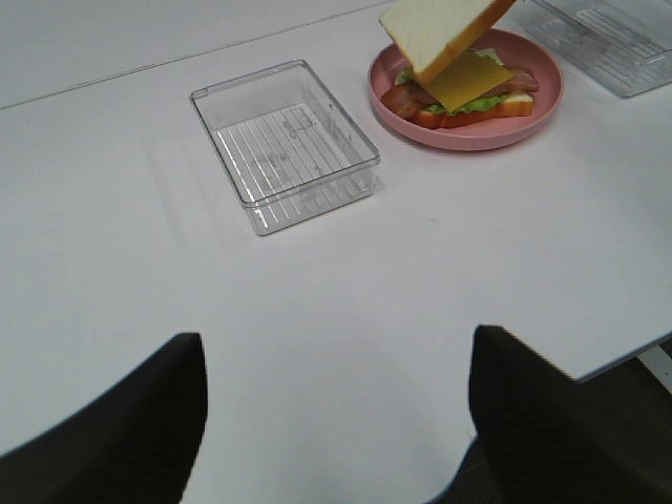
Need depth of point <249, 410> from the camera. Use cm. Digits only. 36.8
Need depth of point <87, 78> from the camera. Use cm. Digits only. 66.8
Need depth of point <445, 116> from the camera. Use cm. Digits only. 54.0
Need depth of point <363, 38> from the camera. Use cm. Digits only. 69.5
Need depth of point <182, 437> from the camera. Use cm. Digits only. 10.3
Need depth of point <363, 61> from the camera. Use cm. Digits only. 65.9
